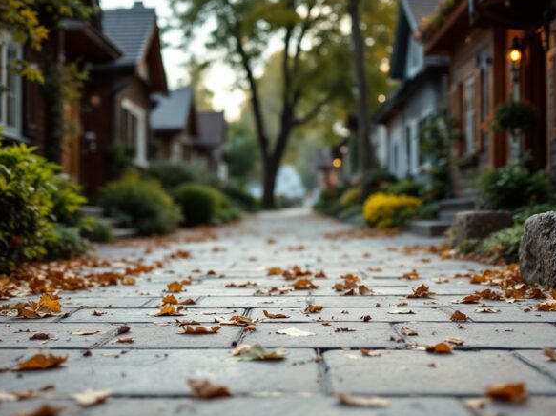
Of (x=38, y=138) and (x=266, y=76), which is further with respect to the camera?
(x=266, y=76)

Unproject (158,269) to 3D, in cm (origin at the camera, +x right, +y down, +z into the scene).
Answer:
(-123, 64, 635)

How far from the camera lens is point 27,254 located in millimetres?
5648

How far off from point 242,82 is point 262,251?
23.3 metres

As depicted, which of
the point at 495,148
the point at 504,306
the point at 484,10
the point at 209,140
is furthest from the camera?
the point at 209,140

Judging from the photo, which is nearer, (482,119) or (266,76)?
(482,119)

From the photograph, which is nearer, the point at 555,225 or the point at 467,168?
the point at 555,225

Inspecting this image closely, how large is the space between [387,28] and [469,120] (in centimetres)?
1340

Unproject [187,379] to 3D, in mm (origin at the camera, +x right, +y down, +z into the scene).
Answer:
(-339, 644, 2317)

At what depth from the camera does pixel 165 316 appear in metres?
3.70

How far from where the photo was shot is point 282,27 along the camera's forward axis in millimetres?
26998

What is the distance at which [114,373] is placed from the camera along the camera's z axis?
2.44 metres

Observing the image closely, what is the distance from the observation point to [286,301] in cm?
420

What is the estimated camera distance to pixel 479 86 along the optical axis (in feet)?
35.7

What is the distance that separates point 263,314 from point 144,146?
597 inches

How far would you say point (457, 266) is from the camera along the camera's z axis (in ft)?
20.6

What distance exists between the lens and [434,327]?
128 inches

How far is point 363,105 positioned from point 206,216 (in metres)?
5.48

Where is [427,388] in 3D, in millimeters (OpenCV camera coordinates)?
(537, 649, 2188)

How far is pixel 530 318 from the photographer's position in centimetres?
344

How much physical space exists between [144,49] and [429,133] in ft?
24.4

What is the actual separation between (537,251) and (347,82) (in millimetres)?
23640

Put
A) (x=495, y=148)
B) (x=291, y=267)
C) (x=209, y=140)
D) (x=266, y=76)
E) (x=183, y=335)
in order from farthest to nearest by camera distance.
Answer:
(x=266, y=76) > (x=209, y=140) > (x=495, y=148) > (x=291, y=267) > (x=183, y=335)
